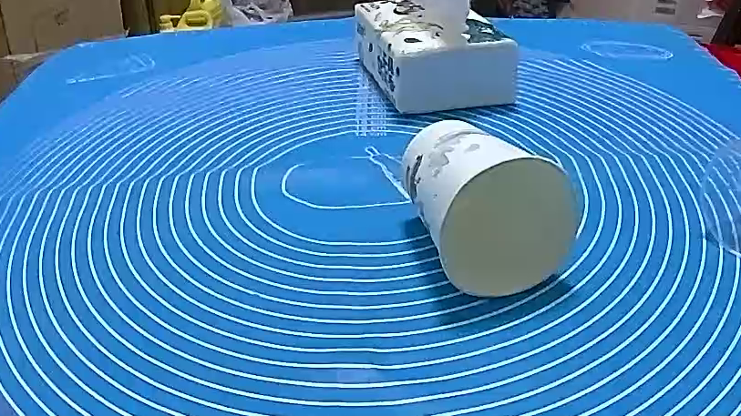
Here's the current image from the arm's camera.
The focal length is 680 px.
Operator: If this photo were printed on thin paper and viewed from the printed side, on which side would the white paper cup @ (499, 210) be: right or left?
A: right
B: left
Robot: A
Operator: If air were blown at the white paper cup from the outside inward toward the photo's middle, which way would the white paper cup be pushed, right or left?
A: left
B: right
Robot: A
